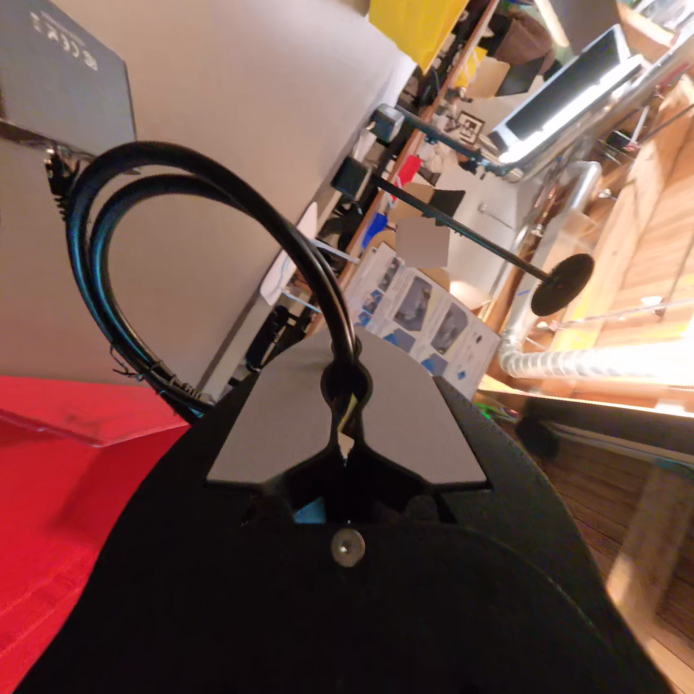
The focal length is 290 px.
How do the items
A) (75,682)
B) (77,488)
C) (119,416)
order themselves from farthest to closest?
(77,488), (119,416), (75,682)

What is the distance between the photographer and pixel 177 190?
96mm

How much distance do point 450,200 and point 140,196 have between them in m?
2.28

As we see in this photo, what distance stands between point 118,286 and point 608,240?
460.7 centimetres

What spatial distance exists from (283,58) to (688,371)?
7.932 ft

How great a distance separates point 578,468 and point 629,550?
0.94 m

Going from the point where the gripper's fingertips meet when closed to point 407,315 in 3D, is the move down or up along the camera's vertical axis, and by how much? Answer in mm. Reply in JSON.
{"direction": "up", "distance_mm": 67}

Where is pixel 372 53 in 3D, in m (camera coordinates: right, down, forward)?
(0.043, -0.491, 0.487)

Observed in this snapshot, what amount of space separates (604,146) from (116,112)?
627.9 centimetres

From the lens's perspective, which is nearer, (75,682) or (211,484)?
(75,682)

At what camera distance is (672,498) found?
185.8cm

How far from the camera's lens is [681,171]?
132.30 inches

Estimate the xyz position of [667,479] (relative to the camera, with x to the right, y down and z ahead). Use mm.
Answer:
(2067, 854, 1878)

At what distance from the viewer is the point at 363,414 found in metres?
0.08

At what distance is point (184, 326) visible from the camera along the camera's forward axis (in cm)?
38.3

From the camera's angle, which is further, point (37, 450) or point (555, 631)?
point (37, 450)

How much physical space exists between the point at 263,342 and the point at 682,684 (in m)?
3.04

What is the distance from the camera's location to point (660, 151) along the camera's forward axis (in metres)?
3.49

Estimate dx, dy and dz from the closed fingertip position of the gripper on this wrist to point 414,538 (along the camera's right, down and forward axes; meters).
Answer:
(0.012, 0.042, -0.094)

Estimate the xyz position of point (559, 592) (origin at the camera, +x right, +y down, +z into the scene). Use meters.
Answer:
(0.033, 0.039, 0.046)

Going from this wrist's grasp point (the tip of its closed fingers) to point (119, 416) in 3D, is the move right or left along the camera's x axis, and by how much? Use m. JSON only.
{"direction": "left", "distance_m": 0.158}

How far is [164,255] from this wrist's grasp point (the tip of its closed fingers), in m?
0.23

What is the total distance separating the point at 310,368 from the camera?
9.8cm

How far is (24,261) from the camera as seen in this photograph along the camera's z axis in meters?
0.17

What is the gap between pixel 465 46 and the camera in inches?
79.18

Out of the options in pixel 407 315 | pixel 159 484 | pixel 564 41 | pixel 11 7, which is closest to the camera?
pixel 159 484

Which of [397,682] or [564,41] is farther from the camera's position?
[564,41]
